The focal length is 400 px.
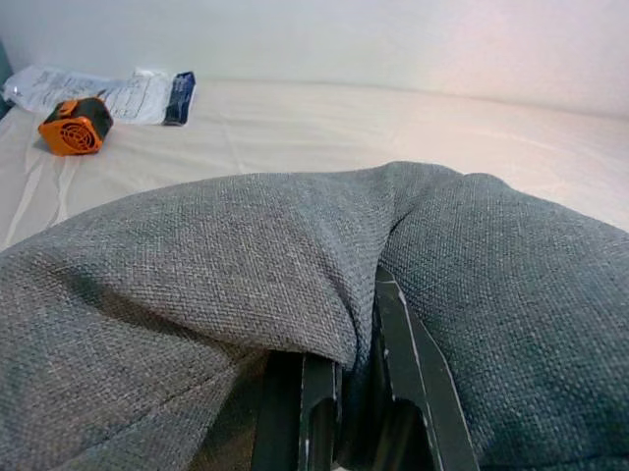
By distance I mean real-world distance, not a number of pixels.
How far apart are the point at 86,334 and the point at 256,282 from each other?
0.107 feet

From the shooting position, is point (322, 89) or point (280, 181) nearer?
point (280, 181)

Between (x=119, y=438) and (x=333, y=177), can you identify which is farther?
(x=333, y=177)

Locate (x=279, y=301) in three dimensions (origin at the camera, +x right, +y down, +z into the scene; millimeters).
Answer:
(-7, 12, 71)

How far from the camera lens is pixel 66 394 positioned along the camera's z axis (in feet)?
0.23

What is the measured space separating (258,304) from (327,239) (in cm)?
1.9

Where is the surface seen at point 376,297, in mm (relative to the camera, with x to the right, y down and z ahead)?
(13, 13, 86)

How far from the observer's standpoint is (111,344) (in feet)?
0.24

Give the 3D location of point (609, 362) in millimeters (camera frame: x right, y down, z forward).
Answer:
(48, 21, 65)

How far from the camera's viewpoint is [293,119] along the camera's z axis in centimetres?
75.1

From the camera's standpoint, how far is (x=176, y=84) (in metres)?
0.77

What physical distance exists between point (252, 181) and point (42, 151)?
64.4 cm

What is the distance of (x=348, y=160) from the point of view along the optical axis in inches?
26.02

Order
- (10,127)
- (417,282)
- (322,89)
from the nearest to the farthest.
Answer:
1. (417,282)
2. (10,127)
3. (322,89)

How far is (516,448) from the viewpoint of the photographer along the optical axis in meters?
0.07

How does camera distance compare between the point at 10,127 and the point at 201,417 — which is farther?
the point at 10,127

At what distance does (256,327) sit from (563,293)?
2.35 inches

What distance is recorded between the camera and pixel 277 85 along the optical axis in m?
0.86

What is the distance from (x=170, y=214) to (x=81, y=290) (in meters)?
0.02

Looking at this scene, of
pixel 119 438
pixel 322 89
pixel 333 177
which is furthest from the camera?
pixel 322 89

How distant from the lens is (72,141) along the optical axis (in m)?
0.58

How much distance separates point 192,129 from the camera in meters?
0.69

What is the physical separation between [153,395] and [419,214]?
8.1cm
